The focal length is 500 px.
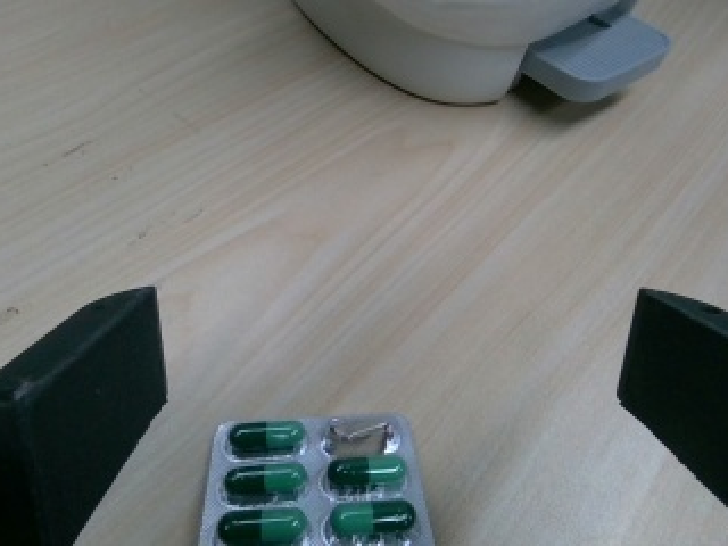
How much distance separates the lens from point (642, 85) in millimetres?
266

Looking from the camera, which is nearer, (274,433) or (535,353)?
(274,433)

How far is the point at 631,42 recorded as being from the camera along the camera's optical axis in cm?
23.4

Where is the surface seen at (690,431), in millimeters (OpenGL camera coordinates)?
(51, -25, -78)

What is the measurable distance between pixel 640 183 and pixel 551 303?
85mm

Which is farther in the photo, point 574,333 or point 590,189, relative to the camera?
point 590,189

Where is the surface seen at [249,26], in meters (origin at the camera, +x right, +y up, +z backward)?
(-0.062, 0.134, -0.265)

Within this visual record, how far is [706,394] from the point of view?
7.5cm

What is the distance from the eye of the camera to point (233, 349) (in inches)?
6.28

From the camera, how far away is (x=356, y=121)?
0.227 metres

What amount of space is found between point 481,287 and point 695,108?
0.174 metres

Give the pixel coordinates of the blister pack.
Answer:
(317, 483)

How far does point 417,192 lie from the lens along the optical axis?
8.12 inches

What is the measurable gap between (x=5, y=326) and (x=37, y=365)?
115mm

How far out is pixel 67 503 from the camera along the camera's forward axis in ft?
0.216

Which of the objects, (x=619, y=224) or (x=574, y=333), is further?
(x=619, y=224)

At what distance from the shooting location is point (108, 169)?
197 millimetres

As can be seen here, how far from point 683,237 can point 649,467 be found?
102mm
